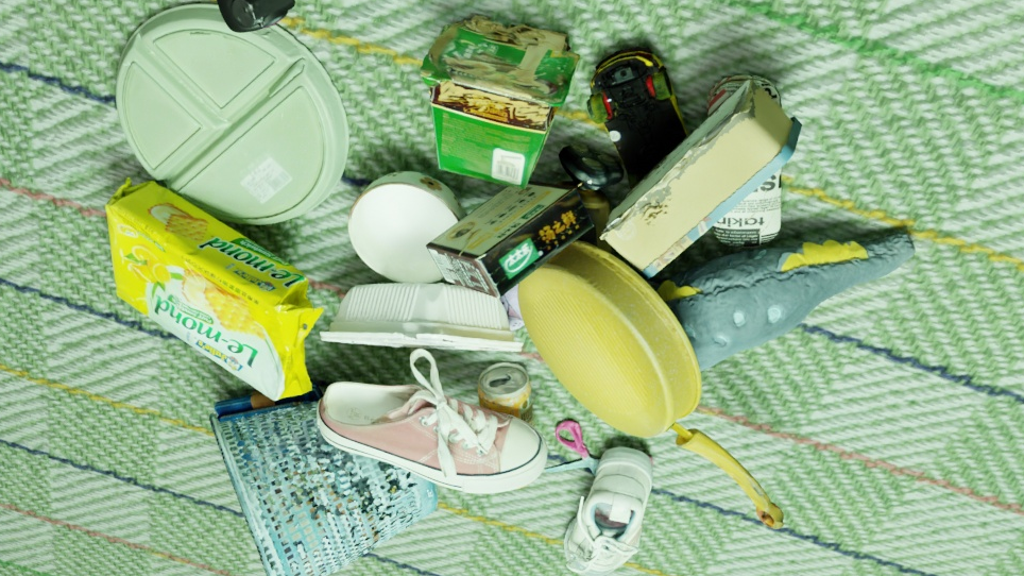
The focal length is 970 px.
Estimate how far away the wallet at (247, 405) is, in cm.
115.7
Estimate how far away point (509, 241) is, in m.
0.822
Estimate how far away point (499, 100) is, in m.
0.770
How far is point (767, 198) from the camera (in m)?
0.819
